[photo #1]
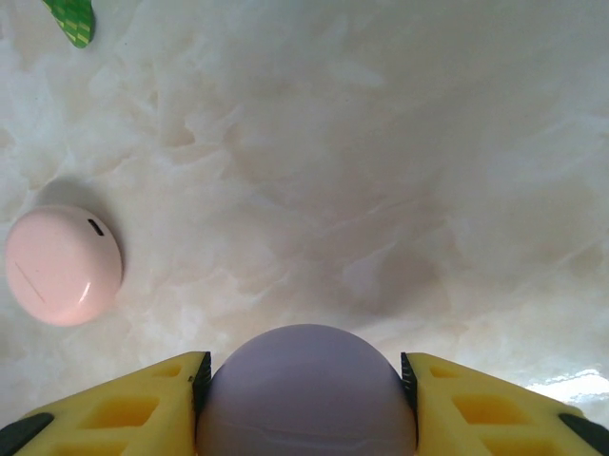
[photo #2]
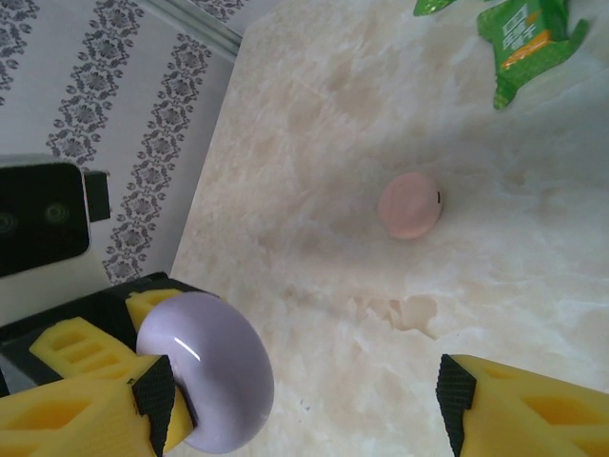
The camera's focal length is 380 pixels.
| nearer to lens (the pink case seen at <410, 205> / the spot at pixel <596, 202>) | The spot at pixel <596, 202> |
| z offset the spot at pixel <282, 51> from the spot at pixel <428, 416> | 324 millimeters |
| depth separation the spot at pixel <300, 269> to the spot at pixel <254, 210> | 109 millimeters |
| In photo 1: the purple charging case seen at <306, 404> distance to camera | 75 millimeters |
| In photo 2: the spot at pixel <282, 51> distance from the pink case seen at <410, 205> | 399 millimeters |
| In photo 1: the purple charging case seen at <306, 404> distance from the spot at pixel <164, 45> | 130 millimeters |
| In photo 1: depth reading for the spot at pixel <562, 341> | 110 millimeters |
